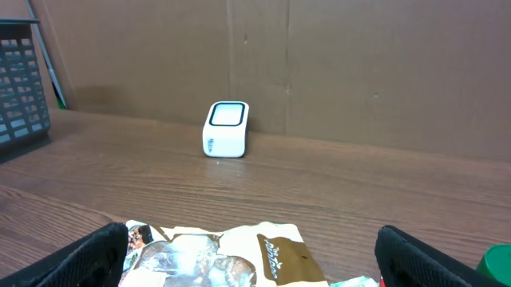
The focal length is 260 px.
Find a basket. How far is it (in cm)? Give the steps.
Position in the image: (24, 108)
Edge pixels: (25, 19), (25, 142)
Apparent size = 142 - 19 = 123 px
Actual size ≈ 26.3 cm
Distance from the camera = focal length · actual size / apparent size = 260 · 26.3 / 123 = 55.6 cm
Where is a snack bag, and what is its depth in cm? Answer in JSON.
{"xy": [247, 256], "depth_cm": 28.1}
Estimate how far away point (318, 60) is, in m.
0.56
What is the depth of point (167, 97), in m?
0.75
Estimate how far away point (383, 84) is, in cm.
52.5
